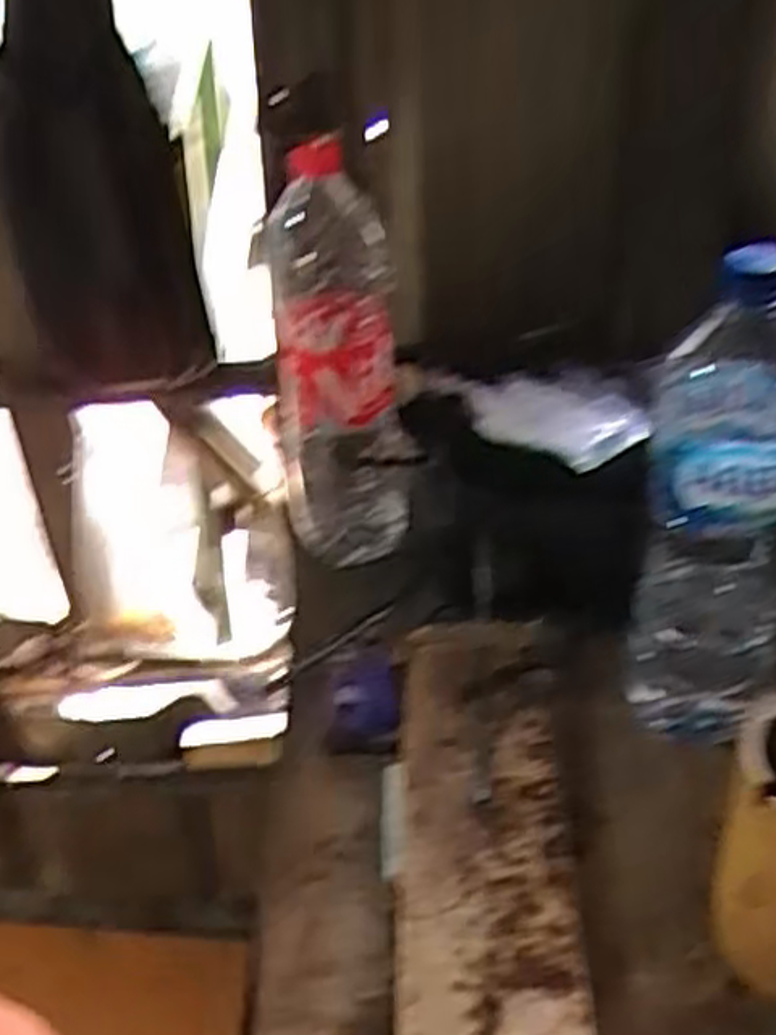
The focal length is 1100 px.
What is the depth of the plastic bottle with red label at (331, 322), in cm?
82.5
